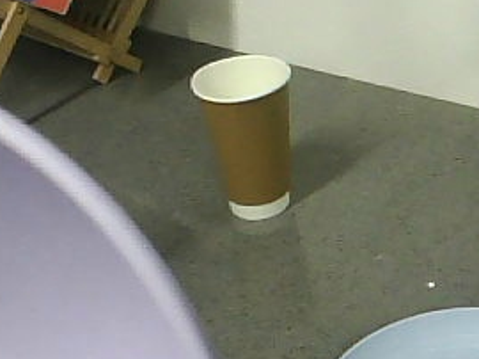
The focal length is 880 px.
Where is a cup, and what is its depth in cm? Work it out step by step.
Location: (251, 98)
Endpoints: (240, 55), (240, 217)
Size in pixels = 217 - 55 = 162 px
Real size ≈ 14.5 cm
Distance = focal length × real size / size in pixels = 880 × 14.5 / 162 = 78.8 cm
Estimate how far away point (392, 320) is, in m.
0.674
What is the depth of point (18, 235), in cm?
13.9
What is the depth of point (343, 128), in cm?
93.0
